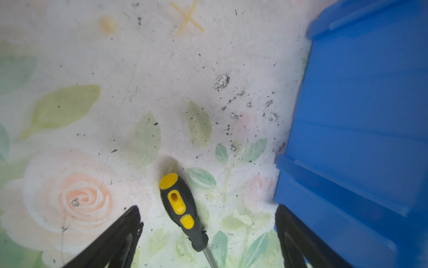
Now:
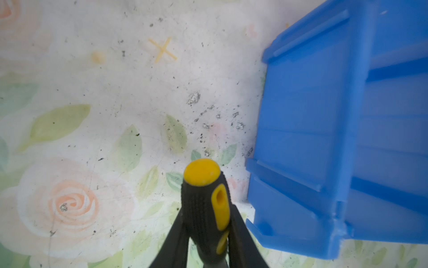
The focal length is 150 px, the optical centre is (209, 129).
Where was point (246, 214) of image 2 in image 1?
[271, 215]
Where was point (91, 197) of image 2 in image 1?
[104, 192]
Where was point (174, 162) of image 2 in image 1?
[196, 156]
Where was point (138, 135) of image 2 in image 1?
[156, 124]
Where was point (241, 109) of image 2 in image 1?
[275, 97]
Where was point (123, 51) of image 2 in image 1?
[139, 17]
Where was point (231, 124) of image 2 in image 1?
[263, 114]
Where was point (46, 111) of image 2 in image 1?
[49, 92]
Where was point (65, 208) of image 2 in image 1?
[77, 203]
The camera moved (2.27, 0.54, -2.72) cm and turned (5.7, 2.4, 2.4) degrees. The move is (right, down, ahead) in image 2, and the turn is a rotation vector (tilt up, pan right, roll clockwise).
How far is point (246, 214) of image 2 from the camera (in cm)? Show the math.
Match in image 1: (271, 215)
Lens distortion: small, but non-square pixels can throw off triangulation
Depth ≈ 20.4 cm
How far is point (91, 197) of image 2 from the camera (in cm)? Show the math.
Match in image 1: (104, 192)
Lens distortion: small, but non-square pixels can throw off triangulation
Depth ≈ 14.9 cm
